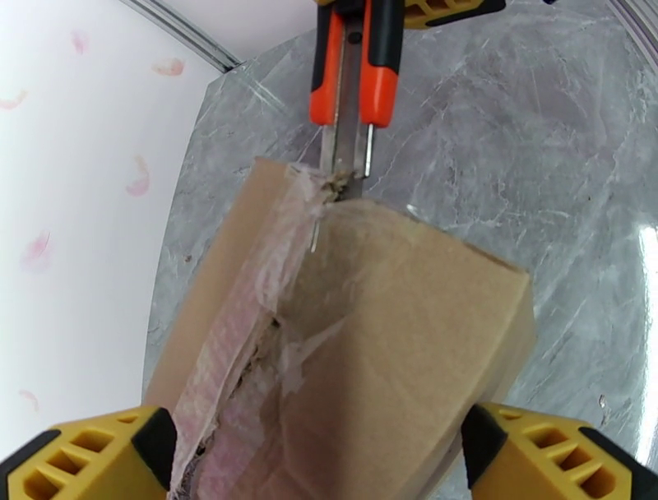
(1) Range to the box at (x=395, y=329)?
Solution: 9.4 cm
(2) closest to cam between pixel (x=211, y=29) and pixel (x=600, y=141)?
Solution: pixel (x=600, y=141)
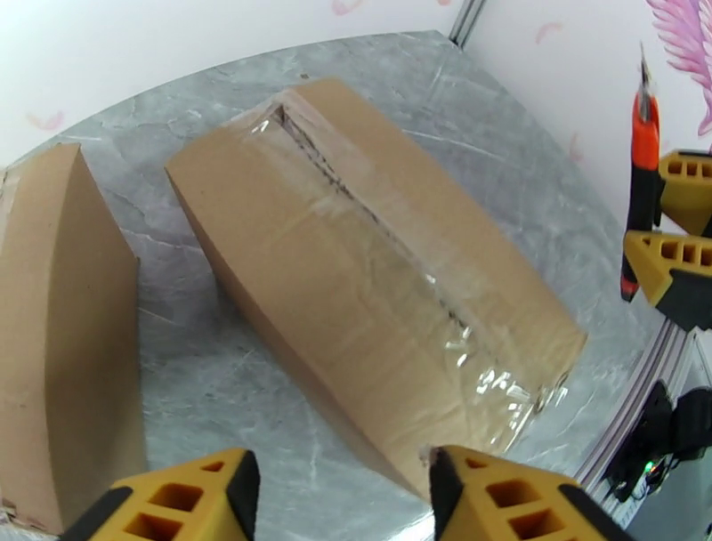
(3) Range to the knife at (x=641, y=191)?
Solution: 12.1 cm
(4) closest to cam between pixel (x=563, y=491) and pixel (x=324, y=520)?
Solution: pixel (x=563, y=491)
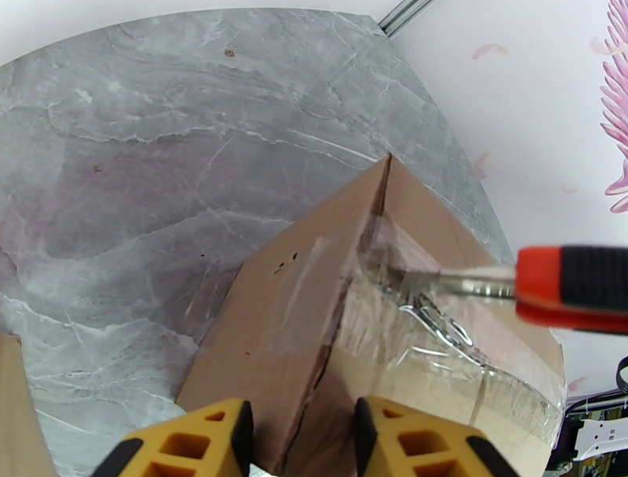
(5) Range to the box at (x=298, y=315)?
Solution: 11.5 cm
(6) closest to cam between pixel (x=112, y=43) and pixel (x=102, y=225)?
Solution: pixel (x=102, y=225)
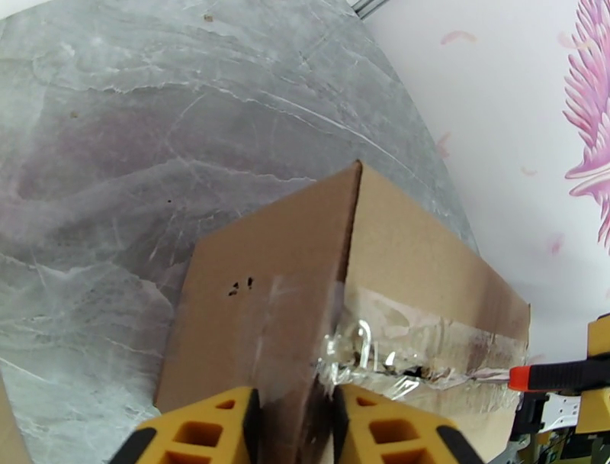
(7) Range to pixel (x=479, y=349)?
Solution: 13.8 cm
(8) closest to cam between pixel (x=128, y=54) and the orange-and-black cutter at (x=550, y=376)?
Solution: the orange-and-black cutter at (x=550, y=376)
